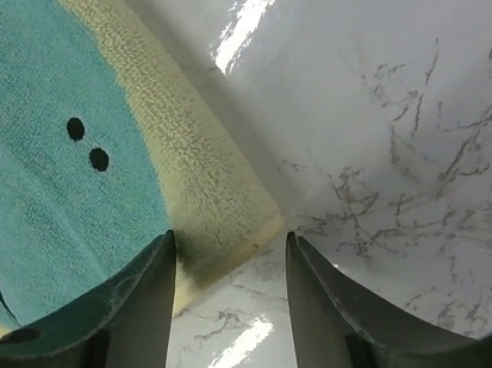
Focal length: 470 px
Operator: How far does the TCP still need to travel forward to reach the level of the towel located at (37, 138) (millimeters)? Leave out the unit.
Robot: 45
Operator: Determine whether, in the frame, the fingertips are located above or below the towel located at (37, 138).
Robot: below
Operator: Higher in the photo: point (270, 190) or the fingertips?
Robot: point (270, 190)
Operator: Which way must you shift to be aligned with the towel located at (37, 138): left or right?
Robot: left
